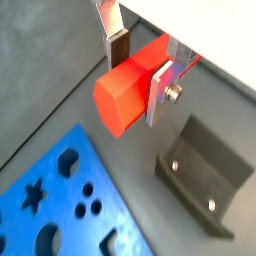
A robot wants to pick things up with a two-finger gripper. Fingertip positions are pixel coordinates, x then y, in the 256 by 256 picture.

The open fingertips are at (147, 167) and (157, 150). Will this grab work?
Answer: No

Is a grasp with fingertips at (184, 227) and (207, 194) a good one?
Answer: Yes

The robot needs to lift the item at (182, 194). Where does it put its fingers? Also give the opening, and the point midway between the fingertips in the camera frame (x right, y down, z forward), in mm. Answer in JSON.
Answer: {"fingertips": [[178, 207], [189, 189]], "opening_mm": 30, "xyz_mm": [97, 85, 253]}

